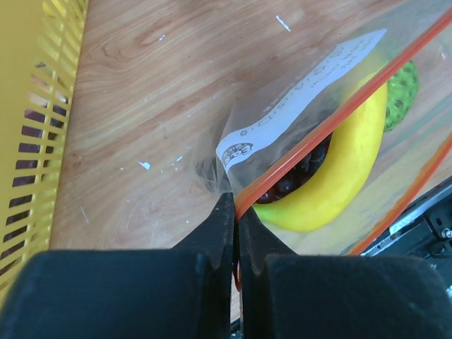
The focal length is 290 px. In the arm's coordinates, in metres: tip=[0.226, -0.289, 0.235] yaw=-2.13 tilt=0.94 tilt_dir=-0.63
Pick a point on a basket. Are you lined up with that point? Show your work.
Basket: pixel (39, 22)
Going straight down, the gripper lands at: (221, 192)
Offset right in the image ≈ -0.161 m
Offset up in the image ≈ 0.140 m
Image right, in the arm's axes = (cos(yaw), sin(yaw)) = (cos(-2.13), sin(-2.13)) = (-0.531, -0.848)
Image up, in the arm's axes = (-sin(yaw), cos(yaw)) = (0.848, -0.531)
Move = offset right × image right + offset up × image up = -0.161 × (-0.531, -0.848) + 0.140 × (0.848, -0.531) = (0.204, 0.062) m
New position = tip + move = (0.226, -0.289) + (0.204, 0.062) = (0.430, -0.227) m
Distance to move = √(0.204² + 0.062²) = 0.213 m
Lined up (within 0.02 m)? 0.213 ≥ 0.02, so no
